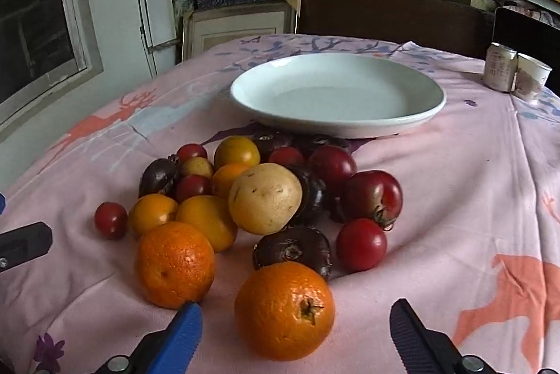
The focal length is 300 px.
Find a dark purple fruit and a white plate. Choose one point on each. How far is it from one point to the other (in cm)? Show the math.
Dark purple fruit: pixel (301, 244), depth ≈ 16.6 cm
White plate: pixel (349, 96), depth ≈ 35.5 cm
Gap across the image ≈ 18.9 cm
Depth gap = 35.5 - 16.6 = 18.9 cm
Distance = √(gap across the image² + depth gap²) = √(18.9² + 18.9²) = 26.7 cm
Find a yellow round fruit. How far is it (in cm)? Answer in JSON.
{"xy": [208, 213], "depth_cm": 17.3}
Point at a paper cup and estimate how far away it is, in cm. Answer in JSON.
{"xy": [532, 76], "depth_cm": 36.3}
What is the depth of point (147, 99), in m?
0.404
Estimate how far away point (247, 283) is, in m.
0.127
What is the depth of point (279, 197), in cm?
15.9
